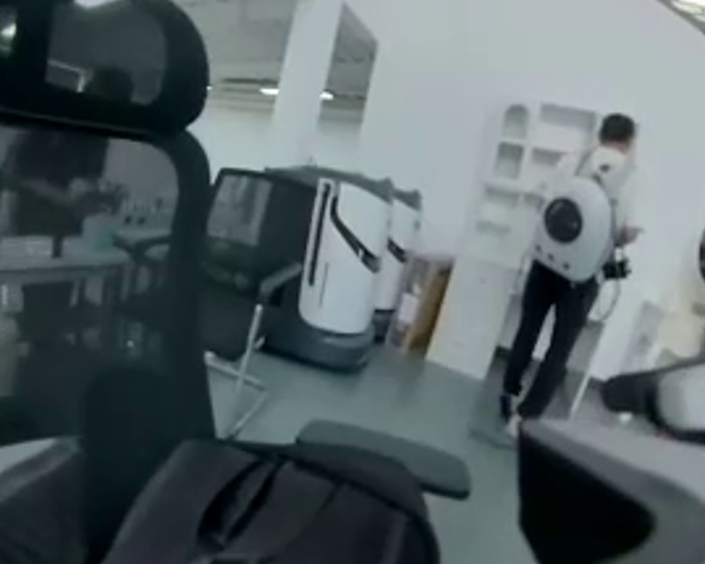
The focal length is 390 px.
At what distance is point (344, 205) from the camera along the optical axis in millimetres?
1961

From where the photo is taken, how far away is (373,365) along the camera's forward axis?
230.4cm

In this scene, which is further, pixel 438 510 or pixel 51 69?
pixel 438 510

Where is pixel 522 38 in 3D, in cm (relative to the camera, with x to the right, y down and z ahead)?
(132.2, -178.0, 256.9)

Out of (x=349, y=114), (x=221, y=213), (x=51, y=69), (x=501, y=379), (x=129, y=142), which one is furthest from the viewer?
(x=349, y=114)

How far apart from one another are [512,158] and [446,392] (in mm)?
1657

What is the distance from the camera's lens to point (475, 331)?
245.8cm

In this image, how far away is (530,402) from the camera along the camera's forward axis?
2006mm

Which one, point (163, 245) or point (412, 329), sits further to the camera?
point (412, 329)

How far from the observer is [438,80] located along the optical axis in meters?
2.83

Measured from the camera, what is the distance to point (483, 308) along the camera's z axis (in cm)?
243.1

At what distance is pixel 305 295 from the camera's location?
79.78 inches

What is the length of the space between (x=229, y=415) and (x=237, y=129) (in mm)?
5744

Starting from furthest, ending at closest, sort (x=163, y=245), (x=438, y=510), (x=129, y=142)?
(x=438, y=510)
(x=163, y=245)
(x=129, y=142)

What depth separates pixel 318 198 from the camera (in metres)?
1.97

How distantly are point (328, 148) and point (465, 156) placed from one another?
3103mm

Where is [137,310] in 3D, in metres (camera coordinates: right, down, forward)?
(-0.232, 0.035, 0.392)

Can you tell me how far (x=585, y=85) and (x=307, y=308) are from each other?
2478 millimetres

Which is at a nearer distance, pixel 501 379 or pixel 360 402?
pixel 360 402

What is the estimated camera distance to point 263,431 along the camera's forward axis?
4.889 ft

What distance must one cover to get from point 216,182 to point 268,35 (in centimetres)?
316.0

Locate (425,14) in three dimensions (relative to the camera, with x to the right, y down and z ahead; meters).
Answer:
(0.650, -2.147, 2.805)

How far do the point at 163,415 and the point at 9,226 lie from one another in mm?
269
